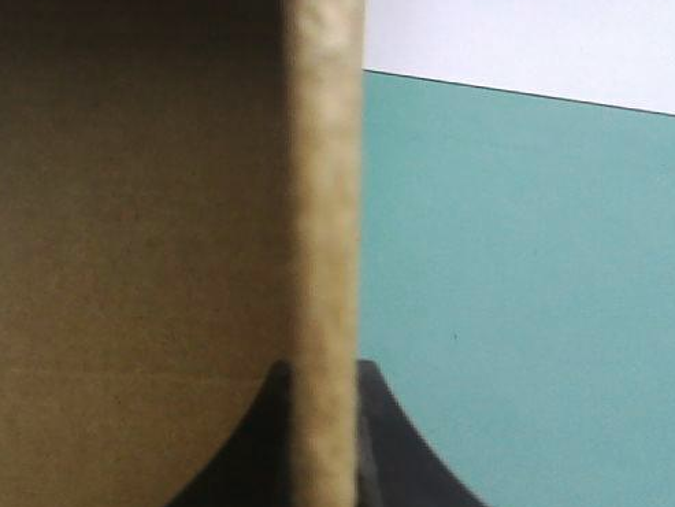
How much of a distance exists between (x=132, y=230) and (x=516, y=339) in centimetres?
33.8

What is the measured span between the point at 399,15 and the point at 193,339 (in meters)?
0.46

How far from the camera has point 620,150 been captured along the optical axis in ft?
1.67

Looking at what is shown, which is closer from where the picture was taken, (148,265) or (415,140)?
(148,265)

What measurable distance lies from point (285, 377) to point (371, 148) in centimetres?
42.7

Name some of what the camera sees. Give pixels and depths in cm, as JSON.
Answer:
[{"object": "box", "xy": [71, 208], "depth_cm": 17.2}]

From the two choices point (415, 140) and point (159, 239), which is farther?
point (415, 140)

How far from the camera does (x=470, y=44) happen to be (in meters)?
0.56

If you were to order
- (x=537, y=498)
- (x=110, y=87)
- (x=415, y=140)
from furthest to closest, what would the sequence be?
(x=415, y=140)
(x=537, y=498)
(x=110, y=87)

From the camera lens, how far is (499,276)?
18.70 inches

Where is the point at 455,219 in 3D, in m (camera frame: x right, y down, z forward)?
(0.086, -0.025, 0.494)

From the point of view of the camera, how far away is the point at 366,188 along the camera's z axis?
1.672 ft

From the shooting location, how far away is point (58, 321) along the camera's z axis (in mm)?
176

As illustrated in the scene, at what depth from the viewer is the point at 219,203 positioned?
173 millimetres

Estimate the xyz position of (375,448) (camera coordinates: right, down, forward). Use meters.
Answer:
(0.005, 0.026, 0.090)

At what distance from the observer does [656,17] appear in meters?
0.54

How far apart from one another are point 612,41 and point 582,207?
0.494ft

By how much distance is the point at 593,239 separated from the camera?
48.0 cm
